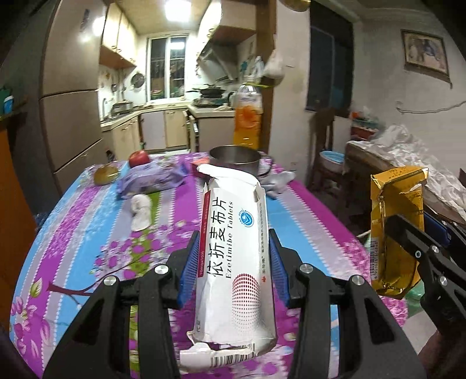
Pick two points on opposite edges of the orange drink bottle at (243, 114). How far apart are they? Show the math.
Actual size ≈ 8.3 cm
Endpoints: (234, 114), (261, 116)
Size in the image = √((261 - 234)² + (116 - 114)²) = 27 px
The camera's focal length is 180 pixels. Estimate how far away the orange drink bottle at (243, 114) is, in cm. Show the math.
Depth = focal length × actual size / size in the image = 180 × 8.3 / 27 = 55.3 cm
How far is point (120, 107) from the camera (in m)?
2.183
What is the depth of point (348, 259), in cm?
27.7
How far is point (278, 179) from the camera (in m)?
0.463
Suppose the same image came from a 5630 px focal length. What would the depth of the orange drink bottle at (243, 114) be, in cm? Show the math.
Depth = focal length × actual size / size in the image = 5630 × 8.3 / 27 = 1730.7 cm
